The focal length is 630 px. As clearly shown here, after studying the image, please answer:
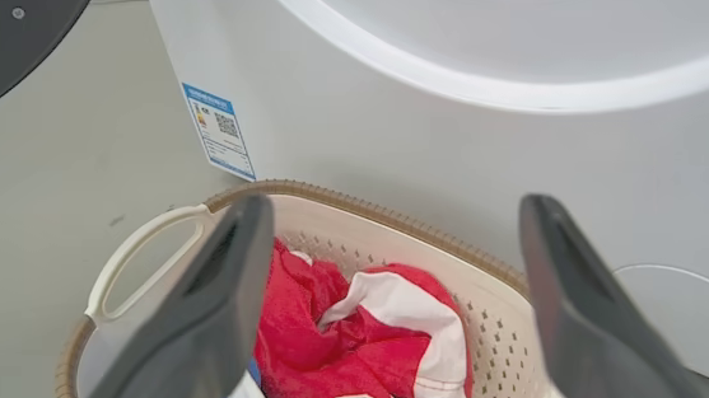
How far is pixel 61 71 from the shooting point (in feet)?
3.108

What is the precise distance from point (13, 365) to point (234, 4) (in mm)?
392

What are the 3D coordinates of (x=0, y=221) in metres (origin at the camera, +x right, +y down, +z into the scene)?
(-0.407, 0.025, 0.737)

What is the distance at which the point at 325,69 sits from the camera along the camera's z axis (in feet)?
1.618

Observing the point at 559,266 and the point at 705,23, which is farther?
the point at 705,23

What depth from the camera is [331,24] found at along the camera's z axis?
18.49 inches

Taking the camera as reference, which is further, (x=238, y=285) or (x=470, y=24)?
(x=470, y=24)

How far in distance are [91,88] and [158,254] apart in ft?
1.185

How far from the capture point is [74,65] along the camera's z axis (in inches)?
37.86

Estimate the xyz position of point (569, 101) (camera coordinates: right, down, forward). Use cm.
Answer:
(13.6, -6.3, 39.1)

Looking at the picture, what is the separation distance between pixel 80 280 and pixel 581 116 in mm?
520

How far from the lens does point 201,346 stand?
83 millimetres

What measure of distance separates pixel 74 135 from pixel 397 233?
55.4cm

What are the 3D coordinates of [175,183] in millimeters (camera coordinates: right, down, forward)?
(-211, -19, 748)

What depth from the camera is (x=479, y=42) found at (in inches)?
16.33

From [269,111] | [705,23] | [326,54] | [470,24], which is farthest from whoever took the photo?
[269,111]

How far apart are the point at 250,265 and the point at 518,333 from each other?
1.253 feet

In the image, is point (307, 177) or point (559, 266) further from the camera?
point (307, 177)

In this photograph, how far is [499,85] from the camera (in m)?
0.422

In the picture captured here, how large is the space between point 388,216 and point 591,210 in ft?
0.478

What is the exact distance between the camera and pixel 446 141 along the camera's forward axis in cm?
47.1

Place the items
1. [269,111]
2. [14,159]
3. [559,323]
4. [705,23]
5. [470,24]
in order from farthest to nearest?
[14,159], [269,111], [470,24], [705,23], [559,323]

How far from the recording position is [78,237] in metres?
0.705
